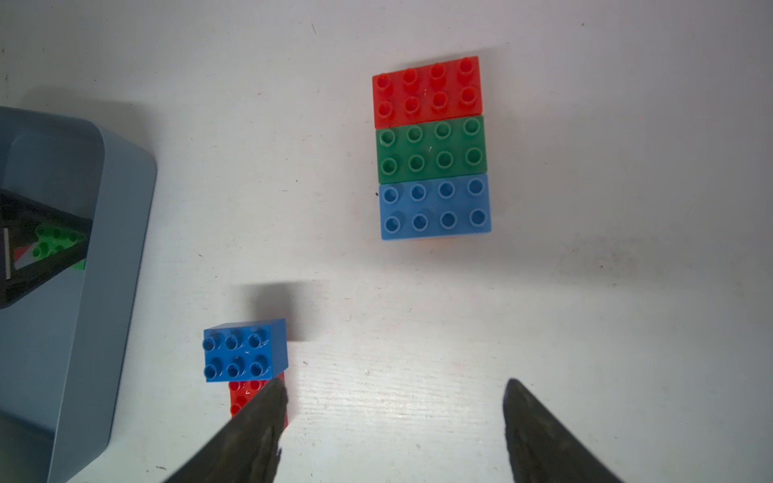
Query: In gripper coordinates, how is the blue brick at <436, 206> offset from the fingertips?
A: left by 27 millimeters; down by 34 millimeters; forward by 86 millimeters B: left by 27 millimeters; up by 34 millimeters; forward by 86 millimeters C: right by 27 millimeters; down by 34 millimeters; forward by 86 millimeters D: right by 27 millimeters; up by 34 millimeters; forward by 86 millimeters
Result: D
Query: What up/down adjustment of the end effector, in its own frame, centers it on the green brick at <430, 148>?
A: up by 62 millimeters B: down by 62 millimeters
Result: A
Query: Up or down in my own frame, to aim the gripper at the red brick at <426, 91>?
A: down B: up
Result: B
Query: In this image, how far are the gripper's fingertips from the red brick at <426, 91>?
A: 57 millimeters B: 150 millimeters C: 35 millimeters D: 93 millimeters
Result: B
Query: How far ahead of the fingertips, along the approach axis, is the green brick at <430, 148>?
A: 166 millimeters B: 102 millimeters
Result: B
